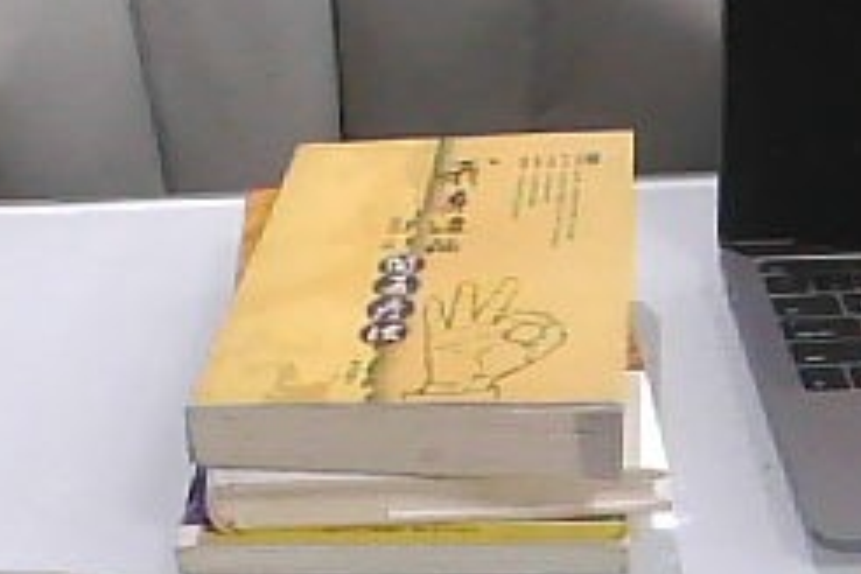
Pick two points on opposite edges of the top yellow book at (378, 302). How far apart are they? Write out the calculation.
Real size ≈ 14.4 cm
Opposite edges: (232, 302), (628, 302)
Size in pixels = 628 - 232 = 396 px
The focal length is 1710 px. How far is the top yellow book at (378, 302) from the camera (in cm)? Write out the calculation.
Distance = focal length × real size / size in pixels = 1710 × 14.4 / 396 = 62.2 cm
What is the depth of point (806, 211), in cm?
75.0
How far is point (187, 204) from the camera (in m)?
0.846
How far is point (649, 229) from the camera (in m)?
0.798
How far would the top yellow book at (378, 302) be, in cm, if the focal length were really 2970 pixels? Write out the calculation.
Distance = focal length × real size / size in pixels = 2970 × 14.4 / 396 = 108.0 cm
